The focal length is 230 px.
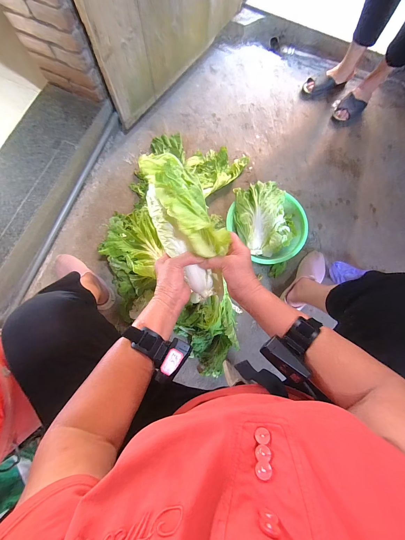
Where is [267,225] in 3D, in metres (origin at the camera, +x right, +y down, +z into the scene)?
(0.225, -0.154, 0.813)

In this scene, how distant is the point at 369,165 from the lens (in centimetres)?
100.9

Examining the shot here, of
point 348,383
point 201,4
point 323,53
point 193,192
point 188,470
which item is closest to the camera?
point 188,470

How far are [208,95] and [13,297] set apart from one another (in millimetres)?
1150

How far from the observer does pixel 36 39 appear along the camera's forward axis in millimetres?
698

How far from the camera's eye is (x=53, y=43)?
68.6cm

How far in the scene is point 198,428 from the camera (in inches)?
8.21

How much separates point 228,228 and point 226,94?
692 millimetres

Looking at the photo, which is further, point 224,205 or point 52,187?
point 224,205

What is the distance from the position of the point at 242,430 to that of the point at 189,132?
3.651 feet

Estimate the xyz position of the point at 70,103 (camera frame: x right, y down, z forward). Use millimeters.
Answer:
(-483, -607, 855)

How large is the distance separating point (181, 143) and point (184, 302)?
83.1 centimetres

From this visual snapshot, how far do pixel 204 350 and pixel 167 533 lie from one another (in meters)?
0.671

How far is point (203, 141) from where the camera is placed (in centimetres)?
101.7

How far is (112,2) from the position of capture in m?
0.634

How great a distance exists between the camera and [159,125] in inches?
40.22

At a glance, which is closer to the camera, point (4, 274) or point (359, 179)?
point (4, 274)

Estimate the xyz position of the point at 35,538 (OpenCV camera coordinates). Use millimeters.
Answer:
(-124, 199, 174)

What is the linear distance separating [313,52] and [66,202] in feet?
4.377

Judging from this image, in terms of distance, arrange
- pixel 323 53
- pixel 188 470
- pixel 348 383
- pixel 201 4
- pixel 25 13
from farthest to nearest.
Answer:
1. pixel 323 53
2. pixel 201 4
3. pixel 25 13
4. pixel 348 383
5. pixel 188 470

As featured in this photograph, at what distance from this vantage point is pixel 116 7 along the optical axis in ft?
2.127

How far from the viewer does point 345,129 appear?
3.411 ft

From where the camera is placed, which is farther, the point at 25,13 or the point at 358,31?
the point at 358,31
